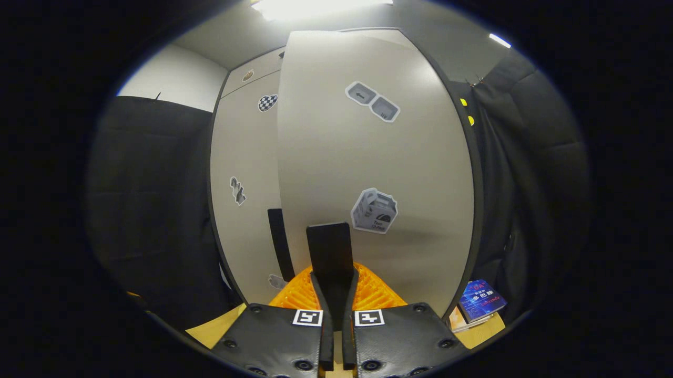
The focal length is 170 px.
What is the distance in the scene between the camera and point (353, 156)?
0.598 feet

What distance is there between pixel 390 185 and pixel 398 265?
4.74 inches

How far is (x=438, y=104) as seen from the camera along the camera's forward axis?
0.181m

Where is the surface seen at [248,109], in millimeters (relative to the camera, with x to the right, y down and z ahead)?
(-192, -201, 282)

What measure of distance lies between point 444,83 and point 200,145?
125.2 cm

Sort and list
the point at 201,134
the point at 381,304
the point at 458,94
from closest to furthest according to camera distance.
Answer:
the point at 381,304, the point at 458,94, the point at 201,134

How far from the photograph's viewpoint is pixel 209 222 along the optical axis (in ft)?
2.515

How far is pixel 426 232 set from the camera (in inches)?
7.50

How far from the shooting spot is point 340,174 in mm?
181

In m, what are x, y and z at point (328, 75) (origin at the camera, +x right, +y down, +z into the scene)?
(-0.013, -0.179, 0.175)

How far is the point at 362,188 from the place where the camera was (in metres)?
0.185

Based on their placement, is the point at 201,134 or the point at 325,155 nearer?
the point at 325,155

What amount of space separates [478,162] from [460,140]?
4.6cm

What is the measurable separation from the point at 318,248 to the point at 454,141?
0.736 feet

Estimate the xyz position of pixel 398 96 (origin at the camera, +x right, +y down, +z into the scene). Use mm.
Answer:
(82, -149, 183)

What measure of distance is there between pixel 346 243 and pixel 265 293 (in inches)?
12.68

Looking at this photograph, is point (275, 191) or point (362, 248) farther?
point (275, 191)

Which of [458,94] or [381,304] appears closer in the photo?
[381,304]

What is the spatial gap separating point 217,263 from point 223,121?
97.1 cm

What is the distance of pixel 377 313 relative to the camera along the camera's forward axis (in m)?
0.063

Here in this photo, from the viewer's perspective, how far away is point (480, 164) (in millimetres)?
177

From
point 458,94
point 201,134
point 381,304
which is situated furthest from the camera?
point 201,134

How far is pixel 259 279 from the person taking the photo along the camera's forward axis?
29.3cm
